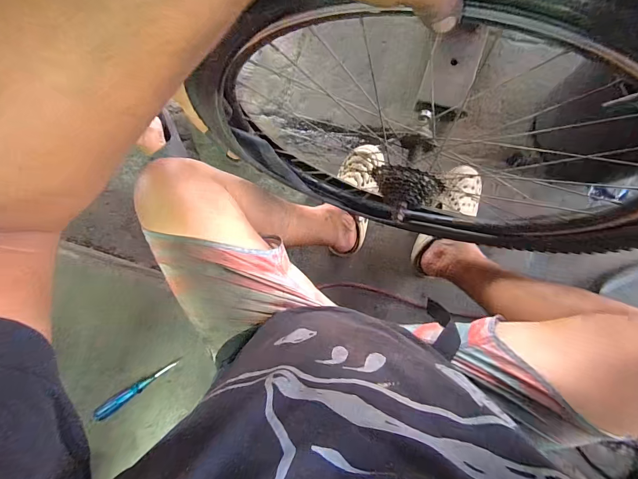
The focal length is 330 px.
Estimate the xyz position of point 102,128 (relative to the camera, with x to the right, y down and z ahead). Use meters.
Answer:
(-0.108, -0.055, 0.166)

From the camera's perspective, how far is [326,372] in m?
0.32

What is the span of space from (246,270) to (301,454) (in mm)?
318

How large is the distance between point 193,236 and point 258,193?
0.16 meters

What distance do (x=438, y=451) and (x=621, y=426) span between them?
32.5cm

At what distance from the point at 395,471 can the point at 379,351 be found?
142mm

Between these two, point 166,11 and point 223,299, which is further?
point 223,299

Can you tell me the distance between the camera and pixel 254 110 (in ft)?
3.33

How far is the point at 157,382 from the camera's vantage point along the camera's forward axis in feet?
2.25

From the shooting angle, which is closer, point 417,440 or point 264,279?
point 417,440

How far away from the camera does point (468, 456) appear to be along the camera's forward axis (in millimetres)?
265

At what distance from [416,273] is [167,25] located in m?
0.81

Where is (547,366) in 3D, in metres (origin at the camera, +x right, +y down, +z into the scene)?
(0.329, 0.182, 0.480)

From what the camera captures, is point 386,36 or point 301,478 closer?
point 301,478

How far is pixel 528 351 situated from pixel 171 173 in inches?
23.85

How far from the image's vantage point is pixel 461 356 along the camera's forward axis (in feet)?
1.60

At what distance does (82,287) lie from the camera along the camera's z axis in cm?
76.1

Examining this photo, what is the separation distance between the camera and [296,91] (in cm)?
99.8

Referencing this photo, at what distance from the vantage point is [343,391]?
0.995ft

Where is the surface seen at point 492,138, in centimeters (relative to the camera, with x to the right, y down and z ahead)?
(48.2, -28.3, 92.9)

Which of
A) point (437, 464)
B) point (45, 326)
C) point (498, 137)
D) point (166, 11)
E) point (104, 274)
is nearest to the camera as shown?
point (166, 11)

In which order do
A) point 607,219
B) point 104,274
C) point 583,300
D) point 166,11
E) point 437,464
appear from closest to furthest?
point 166,11, point 437,464, point 607,219, point 583,300, point 104,274

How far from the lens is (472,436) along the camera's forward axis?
27.8cm
